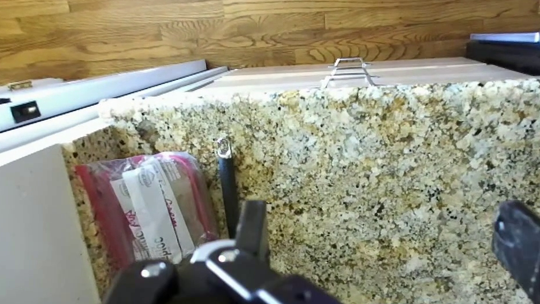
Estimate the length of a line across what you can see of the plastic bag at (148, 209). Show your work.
Real span ≈ 15.7 cm
Endpoints: (96, 221), (208, 196)
Span in the image = √((208 - 96)² + (221 - 196)²) = 115 px
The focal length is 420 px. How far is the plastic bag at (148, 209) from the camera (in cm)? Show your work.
Distance = focal length · real span / span in the image = 420 · 15.7 / 115 = 57.3 cm
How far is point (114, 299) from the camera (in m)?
0.097
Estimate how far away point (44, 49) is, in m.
1.521
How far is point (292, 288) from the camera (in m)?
0.094
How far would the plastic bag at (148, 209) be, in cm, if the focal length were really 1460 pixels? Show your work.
Distance = focal length · real span / span in the image = 1460 · 15.7 / 115 = 199.3 cm
